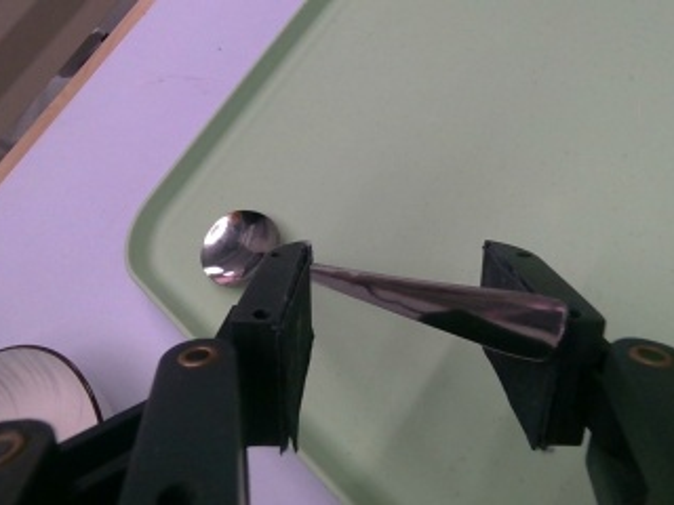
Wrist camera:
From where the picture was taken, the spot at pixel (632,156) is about 5.8 in away.
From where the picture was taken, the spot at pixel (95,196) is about 11.5 in away.
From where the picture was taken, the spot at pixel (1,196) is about 13.9 in away.
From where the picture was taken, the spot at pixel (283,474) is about 6.2 in away.
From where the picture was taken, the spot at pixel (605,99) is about 6.3 in away.
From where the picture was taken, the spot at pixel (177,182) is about 9.7 in away.
